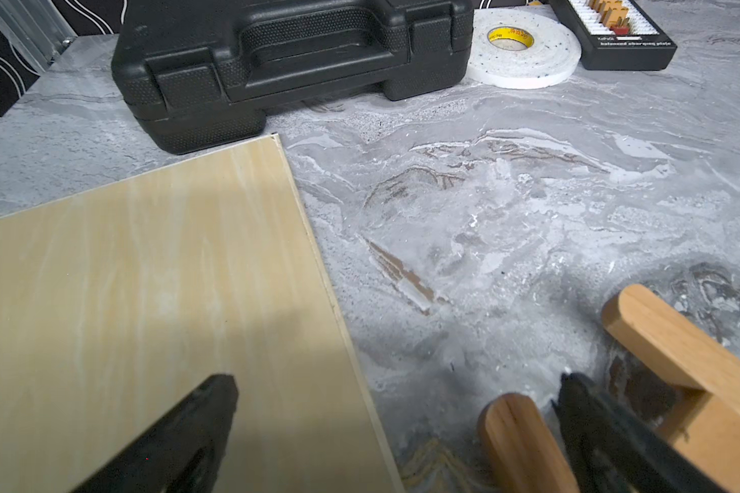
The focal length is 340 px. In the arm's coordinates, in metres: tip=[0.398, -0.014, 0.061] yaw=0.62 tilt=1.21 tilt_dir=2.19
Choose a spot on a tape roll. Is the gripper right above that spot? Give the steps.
Tape roll: at (524, 47)
Where the gripper would land: (401, 435)
Error right in the image ≈ 0.114 m
Error up in the image ≈ 0.289 m
Image right, in the arm's axes = (cos(yaw), sin(yaw)) = (cos(0.62), sin(0.62)) = (0.814, 0.581)
Image up, in the arm's axes = (-sin(yaw), cos(yaw)) = (-0.581, 0.814)
Move = error right · image right + error up · image up = 0.114 · (0.814, 0.581) + 0.289 · (-0.581, 0.814) = (-0.075, 0.301) m
Goal = tip + move = (0.398, -0.014) + (-0.075, 0.301) = (0.323, 0.287) m
Length of the move = √((-0.075)² + 0.301²) = 0.310 m
Lined up (within 0.02 m)? 0.310 ≥ 0.02, so no
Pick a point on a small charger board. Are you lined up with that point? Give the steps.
Small charger board: at (621, 39)
Where the gripper would land: (401, 435)
Error right in the image ≈ 0.189 m
Error up in the image ≈ 0.267 m
Image right, in the arm's axes = (cos(yaw), sin(yaw)) = (cos(0.62), sin(0.62)) = (0.814, 0.581)
Image up, in the arm's axes = (-sin(yaw), cos(yaw)) = (-0.581, 0.814)
Move = error right · image right + error up · image up = 0.189 · (0.814, 0.581) + 0.267 · (-0.581, 0.814) = (-0.001, 0.327) m
Goal = tip + move = (0.398, -0.014) + (-0.001, 0.327) = (0.397, 0.313) m
Length of the move = √((-0.001)² + 0.327²) = 0.327 m
Lined up (within 0.02 m)? 0.327 ≥ 0.02, so no
